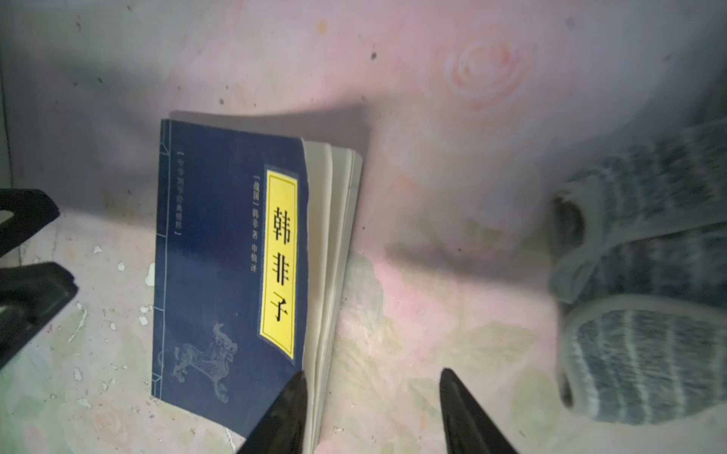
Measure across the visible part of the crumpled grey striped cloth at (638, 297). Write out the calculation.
Real size ≈ 12.1 cm
Edge pixels: (638, 143), (638, 424)
Apparent size = 424 - 143 = 281 px
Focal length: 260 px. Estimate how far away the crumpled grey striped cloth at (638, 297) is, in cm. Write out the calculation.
Distance = focal length · real size / apparent size = 260 · 12.1 / 281 = 11.2 cm
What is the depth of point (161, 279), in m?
0.177
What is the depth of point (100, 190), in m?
0.184
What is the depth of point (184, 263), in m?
0.168
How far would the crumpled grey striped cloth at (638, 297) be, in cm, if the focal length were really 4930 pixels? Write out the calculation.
Distance = focal length · real size / apparent size = 4930 · 12.1 / 281 = 212.3 cm
